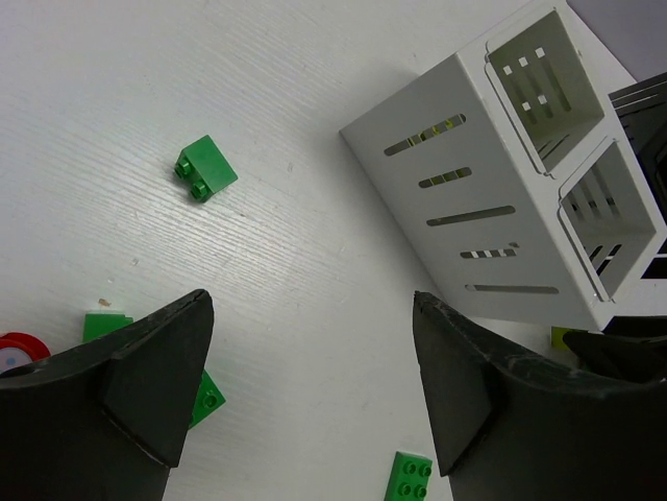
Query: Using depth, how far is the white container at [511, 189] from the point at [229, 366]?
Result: ~0.209m
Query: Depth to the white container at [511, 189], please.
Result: ~0.235m
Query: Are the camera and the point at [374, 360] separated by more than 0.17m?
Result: Yes
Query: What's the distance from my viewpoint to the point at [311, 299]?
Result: ~0.304m
